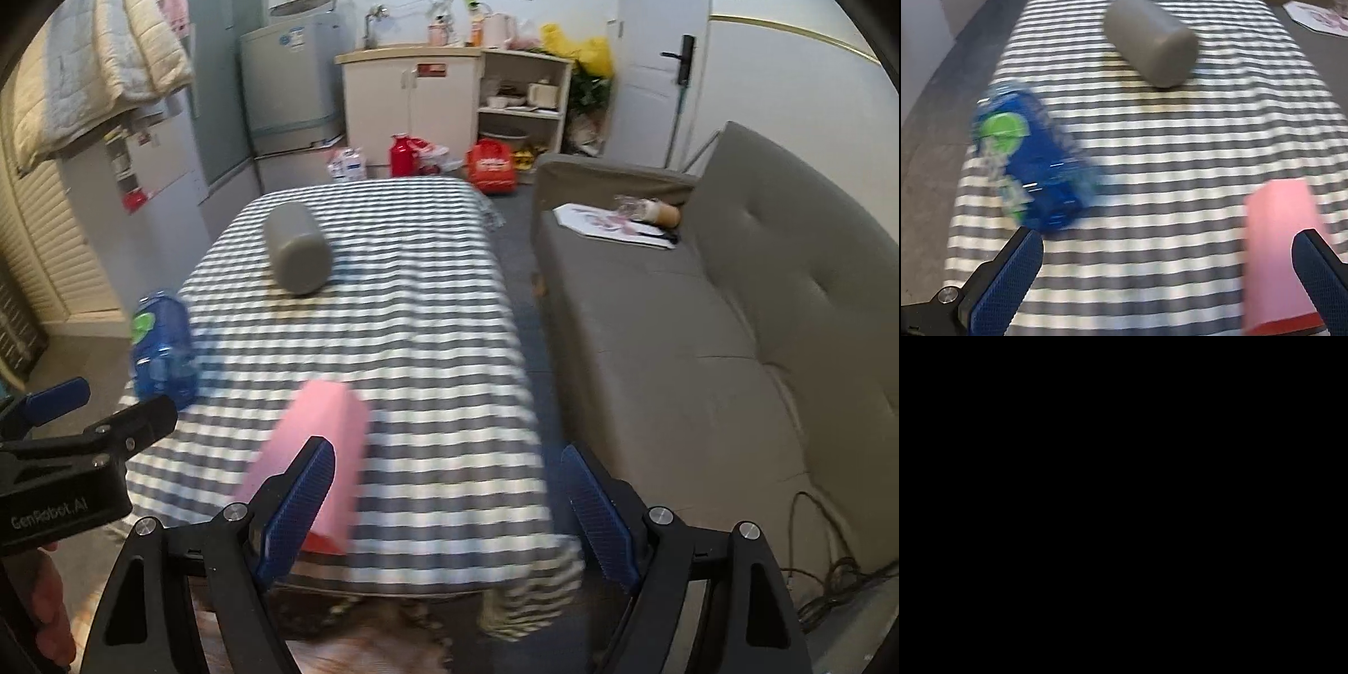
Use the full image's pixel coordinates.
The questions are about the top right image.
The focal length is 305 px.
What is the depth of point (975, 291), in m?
0.066
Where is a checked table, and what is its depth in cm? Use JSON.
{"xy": [1178, 127], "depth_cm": 28.2}
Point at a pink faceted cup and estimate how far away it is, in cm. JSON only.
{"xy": [1279, 258], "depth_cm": 16.0}
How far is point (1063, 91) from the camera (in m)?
0.304
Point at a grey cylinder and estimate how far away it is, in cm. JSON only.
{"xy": [1151, 38], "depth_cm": 27.1}
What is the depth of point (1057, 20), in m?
0.397
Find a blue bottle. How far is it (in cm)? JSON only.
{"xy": [1032, 153], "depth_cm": 17.9}
